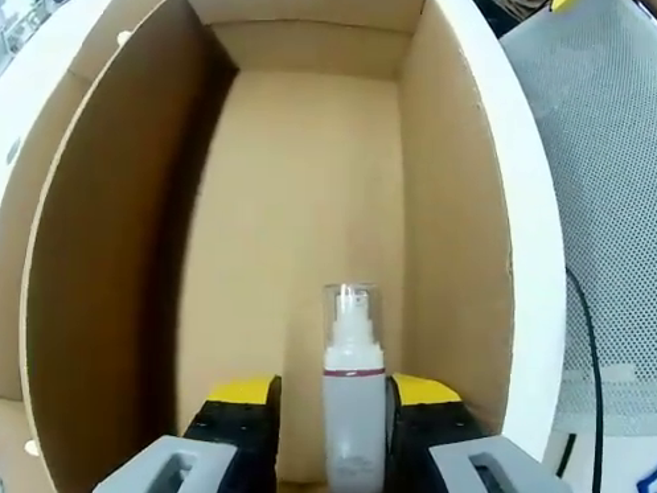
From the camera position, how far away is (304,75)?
181 mm

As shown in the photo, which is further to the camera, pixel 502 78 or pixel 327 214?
pixel 502 78

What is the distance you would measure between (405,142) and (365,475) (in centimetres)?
18.0

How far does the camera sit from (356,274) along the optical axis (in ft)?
0.483

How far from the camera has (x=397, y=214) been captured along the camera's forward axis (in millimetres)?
158

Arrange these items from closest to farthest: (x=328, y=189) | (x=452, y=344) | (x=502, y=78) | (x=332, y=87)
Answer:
(x=452, y=344) < (x=328, y=189) < (x=332, y=87) < (x=502, y=78)

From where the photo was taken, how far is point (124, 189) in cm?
10.6

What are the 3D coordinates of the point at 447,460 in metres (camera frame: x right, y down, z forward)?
(0.029, 0.052, 0.049)

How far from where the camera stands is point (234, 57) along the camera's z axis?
0.166 meters

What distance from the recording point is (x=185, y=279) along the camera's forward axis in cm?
14.0

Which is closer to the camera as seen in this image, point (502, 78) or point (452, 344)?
point (452, 344)

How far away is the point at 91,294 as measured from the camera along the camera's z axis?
0.085 meters

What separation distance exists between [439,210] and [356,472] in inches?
4.39

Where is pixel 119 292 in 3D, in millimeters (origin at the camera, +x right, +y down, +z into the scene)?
(-100, 21, 105)

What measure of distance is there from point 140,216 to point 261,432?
119 millimetres

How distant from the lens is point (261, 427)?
6.6 centimetres

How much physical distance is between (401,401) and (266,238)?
0.345ft

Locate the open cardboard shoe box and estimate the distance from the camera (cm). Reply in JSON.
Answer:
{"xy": [288, 202], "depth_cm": 15.4}

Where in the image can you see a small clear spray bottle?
(354, 409)
